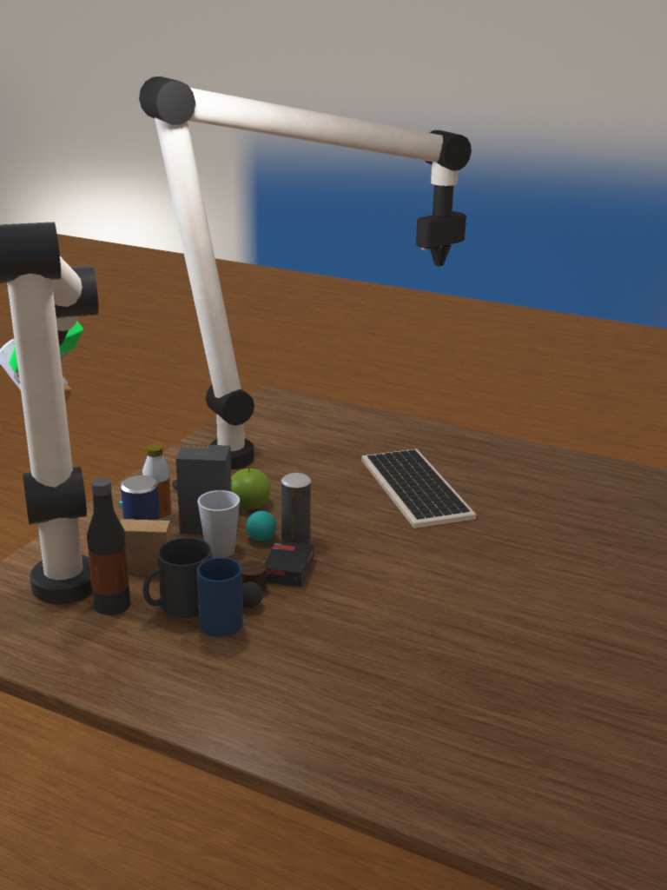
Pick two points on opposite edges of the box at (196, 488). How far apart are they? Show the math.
Actual size ≈ 9.8 cm
Edges: (177, 489), (231, 487)
Size in pixels = √((231 − 177)² + (489 − 487)²) = 54 px
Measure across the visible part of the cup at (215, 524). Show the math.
Actual size ≈ 6.1 cm
Edges: (201, 524), (236, 524)
Size in pixels = 236 − 201 = 35 px
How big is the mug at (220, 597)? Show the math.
Actual size ≈ 12.5 cm
Edges: (219, 557), (221, 636)
Size in pixels = √((221 − 219)² + (636 − 557)²) = 79 px
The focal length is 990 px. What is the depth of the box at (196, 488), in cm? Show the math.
Distance from the camera = focal length × actual size ÷ size in pixels = 990 × 9.8 ÷ 54 = 179.7 cm
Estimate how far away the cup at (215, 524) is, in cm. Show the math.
Distance from the camera = focal length × actual size ÷ size in pixels = 990 × 6.1 ÷ 35 = 172.5 cm
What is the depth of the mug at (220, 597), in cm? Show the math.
Distance from the camera = focal length × actual size ÷ size in pixels = 990 × 12.5 ÷ 79 = 156.6 cm
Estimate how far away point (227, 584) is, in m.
1.53
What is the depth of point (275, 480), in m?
2.06
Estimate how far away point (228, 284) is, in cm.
635.2
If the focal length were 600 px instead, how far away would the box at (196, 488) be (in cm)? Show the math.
Distance from the camera = focal length × actual size ÷ size in pixels = 600 × 9.8 ÷ 54 = 108.9 cm
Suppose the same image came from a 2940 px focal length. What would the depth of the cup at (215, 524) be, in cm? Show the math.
Distance from the camera = focal length × actual size ÷ size in pixels = 2940 × 6.1 ÷ 35 = 512.4 cm
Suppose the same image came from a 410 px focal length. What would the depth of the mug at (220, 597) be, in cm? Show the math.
Distance from the camera = focal length × actual size ÷ size in pixels = 410 × 12.5 ÷ 79 = 64.9 cm
